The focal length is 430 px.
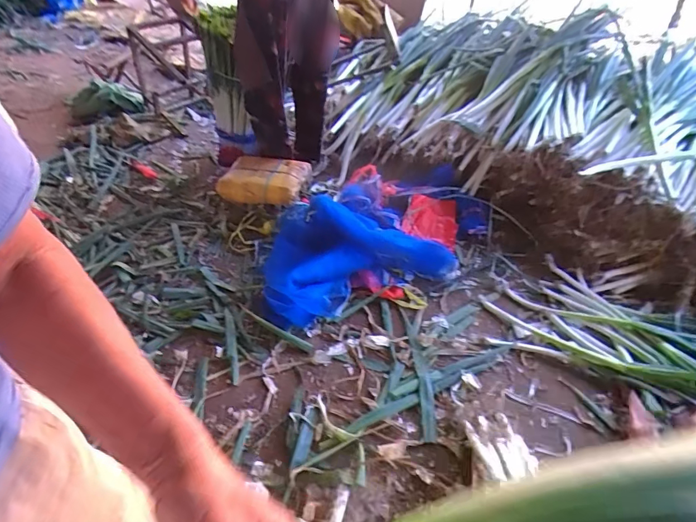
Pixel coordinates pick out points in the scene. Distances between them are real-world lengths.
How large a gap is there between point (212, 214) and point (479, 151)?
3.715 ft

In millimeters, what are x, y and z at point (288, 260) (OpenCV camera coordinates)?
(-206, -3, 1464)

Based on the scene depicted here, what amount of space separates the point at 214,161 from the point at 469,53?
1.259 m

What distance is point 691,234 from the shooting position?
1273mm

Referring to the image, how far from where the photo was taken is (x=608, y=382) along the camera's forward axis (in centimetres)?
117.5

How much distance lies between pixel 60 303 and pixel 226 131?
1776mm

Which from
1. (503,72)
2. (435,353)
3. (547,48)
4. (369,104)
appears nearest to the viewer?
(435,353)

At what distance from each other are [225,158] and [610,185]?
160.4 centimetres

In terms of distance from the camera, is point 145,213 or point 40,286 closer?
point 40,286

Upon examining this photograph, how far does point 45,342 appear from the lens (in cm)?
32.9

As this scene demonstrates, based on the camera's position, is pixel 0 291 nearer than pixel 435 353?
Yes

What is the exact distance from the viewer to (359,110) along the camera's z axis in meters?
2.097

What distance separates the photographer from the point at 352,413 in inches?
45.44

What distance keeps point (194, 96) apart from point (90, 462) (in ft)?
7.591

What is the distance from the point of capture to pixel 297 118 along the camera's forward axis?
2078mm

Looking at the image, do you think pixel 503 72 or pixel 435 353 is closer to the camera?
pixel 435 353

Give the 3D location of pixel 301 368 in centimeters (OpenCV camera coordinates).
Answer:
(-13.5, 31.5, 124.7)

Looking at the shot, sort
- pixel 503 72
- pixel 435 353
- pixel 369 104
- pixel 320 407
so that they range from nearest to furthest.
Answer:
pixel 320 407
pixel 435 353
pixel 503 72
pixel 369 104

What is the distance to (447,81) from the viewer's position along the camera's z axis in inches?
75.54

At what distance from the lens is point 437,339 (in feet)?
4.317

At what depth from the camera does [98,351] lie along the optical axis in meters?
0.321

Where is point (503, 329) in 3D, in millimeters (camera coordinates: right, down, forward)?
(496, 218, 1358)

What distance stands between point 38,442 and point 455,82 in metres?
1.890
